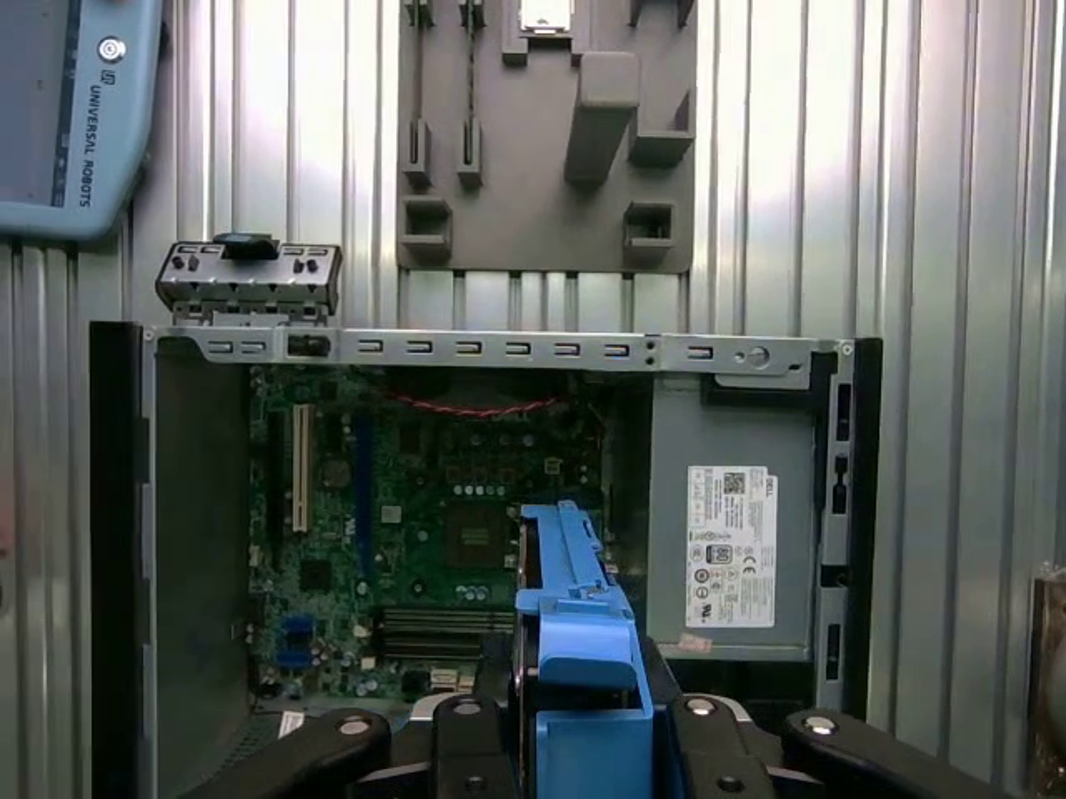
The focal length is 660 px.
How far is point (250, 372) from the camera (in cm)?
45.8
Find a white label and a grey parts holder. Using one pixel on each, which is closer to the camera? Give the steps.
White label: pixel (730, 570), depth ≈ 31.4 cm
Grey parts holder: pixel (550, 109), depth ≈ 45.7 cm
Comparison: 31.4 < 45.7
Closer to the camera: white label
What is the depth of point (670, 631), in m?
0.315
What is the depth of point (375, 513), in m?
0.458
